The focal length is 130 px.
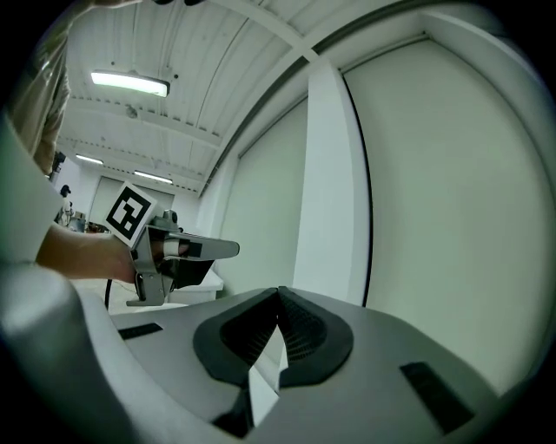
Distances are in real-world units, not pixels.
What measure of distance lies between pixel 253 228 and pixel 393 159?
99.3 cm

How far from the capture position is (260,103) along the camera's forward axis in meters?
1.22

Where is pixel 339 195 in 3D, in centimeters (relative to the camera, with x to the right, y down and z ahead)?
(18.7, -8.2, 38.3)

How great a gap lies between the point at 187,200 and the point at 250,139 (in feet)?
14.49

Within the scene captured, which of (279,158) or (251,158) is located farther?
(251,158)

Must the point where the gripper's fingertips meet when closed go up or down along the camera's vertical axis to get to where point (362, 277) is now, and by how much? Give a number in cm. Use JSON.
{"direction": "down", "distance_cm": 12.9}

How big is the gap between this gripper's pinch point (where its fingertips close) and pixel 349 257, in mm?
292

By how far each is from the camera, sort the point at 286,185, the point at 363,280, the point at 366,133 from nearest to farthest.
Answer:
the point at 363,280
the point at 366,133
the point at 286,185

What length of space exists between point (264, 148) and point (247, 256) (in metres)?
1.10

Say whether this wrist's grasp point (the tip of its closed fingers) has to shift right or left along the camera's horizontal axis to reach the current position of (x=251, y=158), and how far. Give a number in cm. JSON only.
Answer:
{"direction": "left", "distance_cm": 34.0}

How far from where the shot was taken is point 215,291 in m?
0.98

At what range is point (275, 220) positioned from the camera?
2.800ft

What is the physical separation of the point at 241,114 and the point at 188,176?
2751 mm

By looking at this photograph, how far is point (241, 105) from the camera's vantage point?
1.35m

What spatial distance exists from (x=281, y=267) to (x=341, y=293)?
1.447 ft

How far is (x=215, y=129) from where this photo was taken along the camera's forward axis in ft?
5.83

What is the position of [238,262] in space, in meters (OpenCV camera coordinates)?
(-0.372, 0.372, 1.141)

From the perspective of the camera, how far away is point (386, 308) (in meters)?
0.31

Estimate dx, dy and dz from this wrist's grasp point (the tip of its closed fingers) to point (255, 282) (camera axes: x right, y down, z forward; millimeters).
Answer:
(-159, 378, 768)

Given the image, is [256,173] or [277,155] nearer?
[277,155]

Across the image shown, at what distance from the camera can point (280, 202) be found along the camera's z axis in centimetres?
86.0

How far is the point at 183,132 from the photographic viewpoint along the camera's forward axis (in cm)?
158.8

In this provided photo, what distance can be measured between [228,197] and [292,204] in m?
1.40

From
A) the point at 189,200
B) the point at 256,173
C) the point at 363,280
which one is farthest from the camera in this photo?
the point at 189,200

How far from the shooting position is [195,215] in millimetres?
4686

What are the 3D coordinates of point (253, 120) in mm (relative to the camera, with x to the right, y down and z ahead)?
(-315, -1235, 1339)

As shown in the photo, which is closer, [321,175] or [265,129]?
[321,175]
